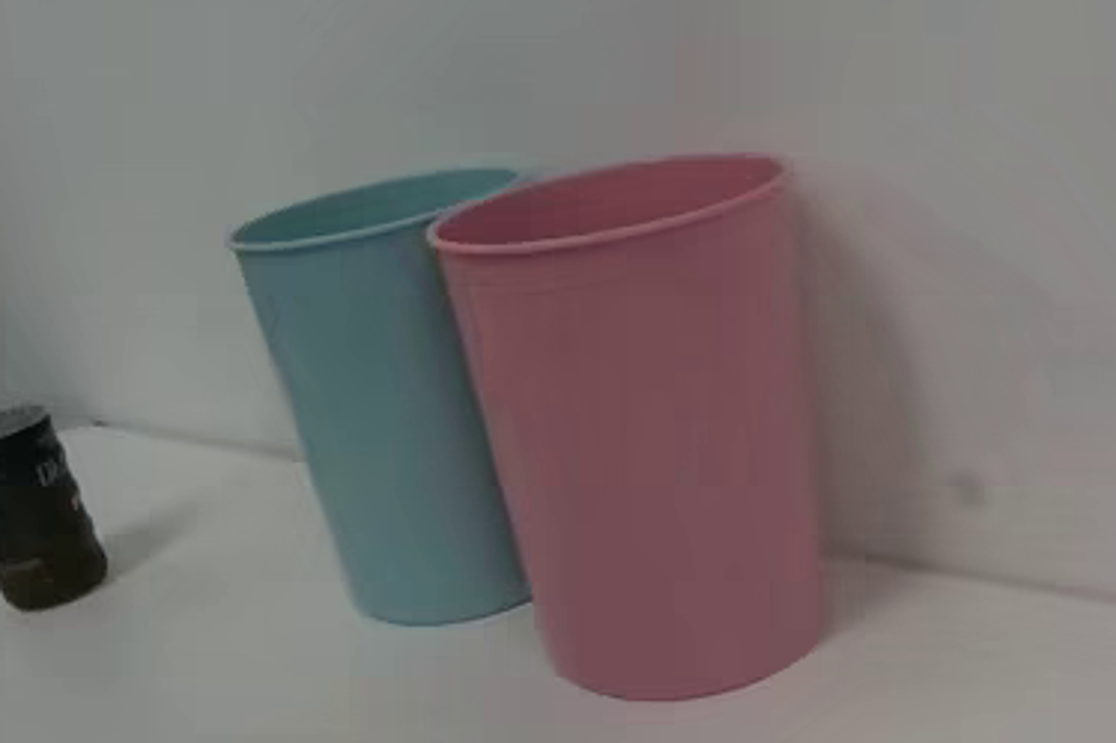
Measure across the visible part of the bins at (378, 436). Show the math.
Real span ≈ 25.6 cm
Opposite edges: (375, 187), (382, 623)
Span in pixels = √((382 - 375)² + (623 - 187)²) = 436 px
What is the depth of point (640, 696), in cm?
54.8
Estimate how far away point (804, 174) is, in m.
0.557
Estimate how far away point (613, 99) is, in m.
0.602
